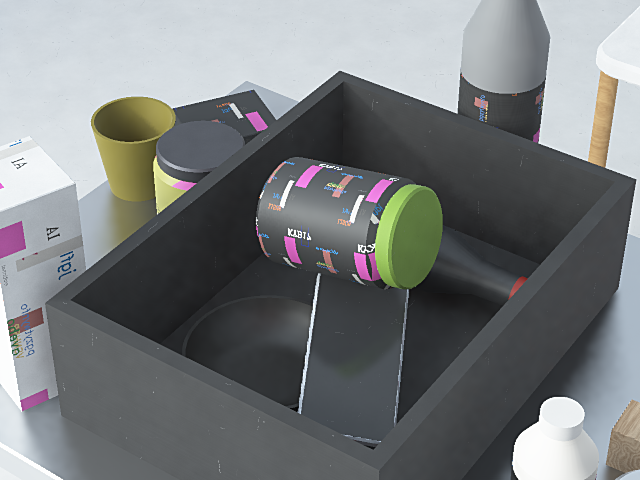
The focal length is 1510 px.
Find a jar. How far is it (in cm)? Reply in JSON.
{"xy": [349, 223], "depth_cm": 116.7}
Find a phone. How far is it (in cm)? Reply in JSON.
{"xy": [354, 358], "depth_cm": 120.2}
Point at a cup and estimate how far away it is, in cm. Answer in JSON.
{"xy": [131, 157], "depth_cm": 139.7}
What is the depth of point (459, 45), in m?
3.091
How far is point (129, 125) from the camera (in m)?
1.456
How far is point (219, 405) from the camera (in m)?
1.078
